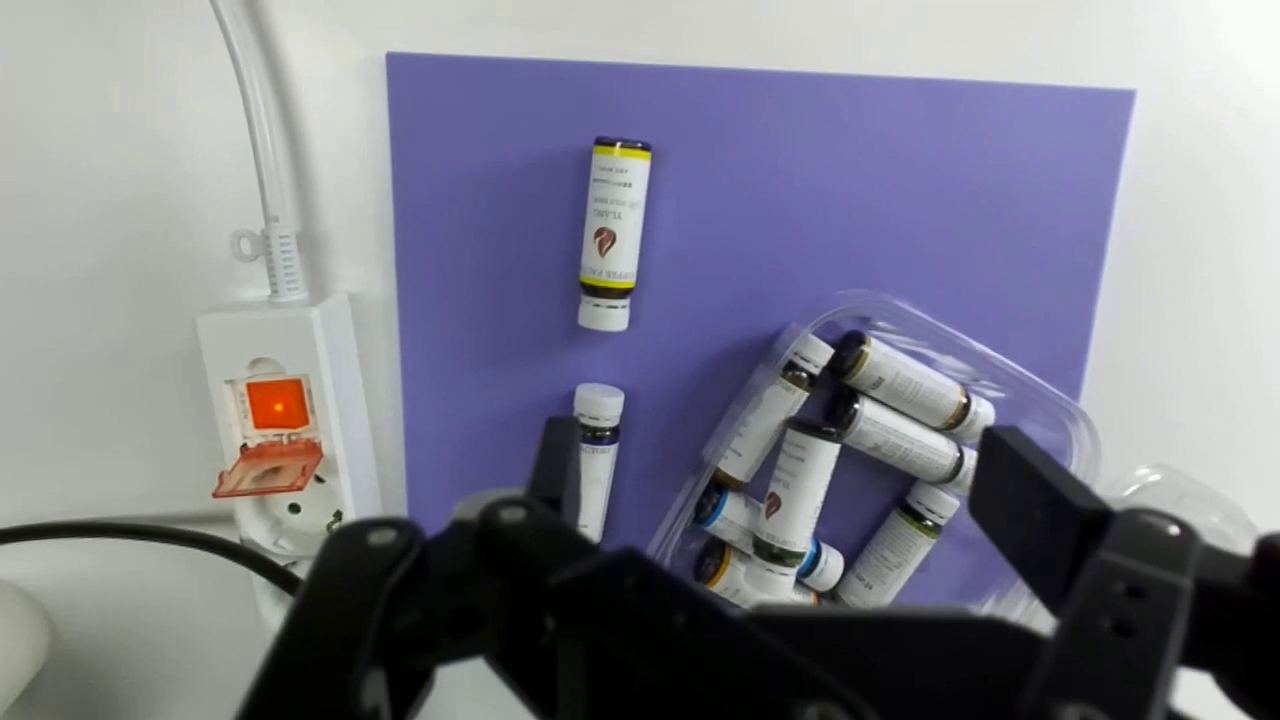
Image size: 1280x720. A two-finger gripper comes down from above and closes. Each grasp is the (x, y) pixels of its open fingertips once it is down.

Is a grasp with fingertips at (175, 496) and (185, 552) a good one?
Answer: Yes

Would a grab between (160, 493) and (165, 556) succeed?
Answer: Yes

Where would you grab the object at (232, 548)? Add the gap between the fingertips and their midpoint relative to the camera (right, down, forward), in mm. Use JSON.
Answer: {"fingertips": [[217, 477], [218, 574]], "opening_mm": 48, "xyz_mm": [-189, 72, 326]}

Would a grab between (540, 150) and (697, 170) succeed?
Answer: Yes

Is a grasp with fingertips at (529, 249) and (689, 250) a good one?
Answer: Yes

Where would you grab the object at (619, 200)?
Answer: [[559, 229], [663, 242]]

